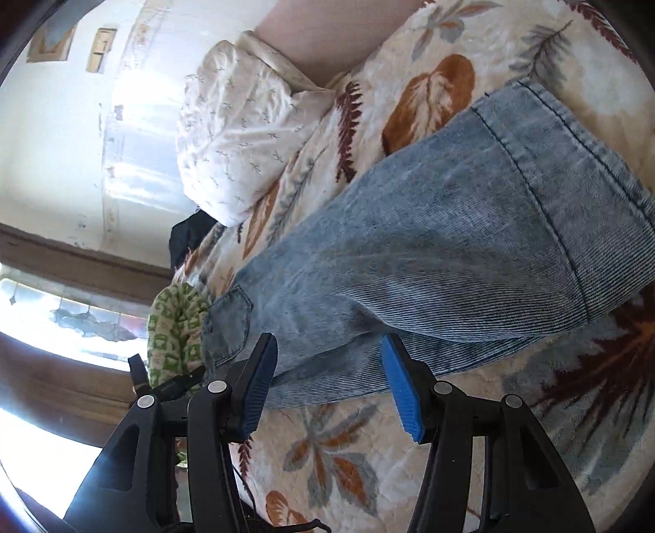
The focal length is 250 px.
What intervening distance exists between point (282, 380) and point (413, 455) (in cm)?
16.0

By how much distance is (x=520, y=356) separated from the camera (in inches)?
3.99

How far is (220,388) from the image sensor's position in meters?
0.07

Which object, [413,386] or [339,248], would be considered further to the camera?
[339,248]

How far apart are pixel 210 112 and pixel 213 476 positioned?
21.98 inches

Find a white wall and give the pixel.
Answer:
(61,143)

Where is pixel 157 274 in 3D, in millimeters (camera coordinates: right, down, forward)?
(-905, 1, 1144)

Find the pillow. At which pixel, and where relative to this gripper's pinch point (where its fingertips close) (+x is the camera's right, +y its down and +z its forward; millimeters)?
(242, 139), offset (-148, -274, 253)

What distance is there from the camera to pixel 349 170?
0.27 metres

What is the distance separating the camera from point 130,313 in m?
0.97

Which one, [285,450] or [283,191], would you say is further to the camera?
[283,191]

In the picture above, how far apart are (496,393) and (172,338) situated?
2.099 feet

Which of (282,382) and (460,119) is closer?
(460,119)

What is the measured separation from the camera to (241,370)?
0.09 m

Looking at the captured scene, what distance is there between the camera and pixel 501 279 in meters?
0.10

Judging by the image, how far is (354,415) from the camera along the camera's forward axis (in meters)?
0.18

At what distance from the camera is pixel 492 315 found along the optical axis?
0.323ft

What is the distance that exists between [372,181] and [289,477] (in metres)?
0.33

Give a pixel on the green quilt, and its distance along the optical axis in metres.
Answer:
(176, 328), 0.564 metres

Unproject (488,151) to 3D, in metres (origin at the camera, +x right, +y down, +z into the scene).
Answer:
(0.099, -0.074, 0.115)
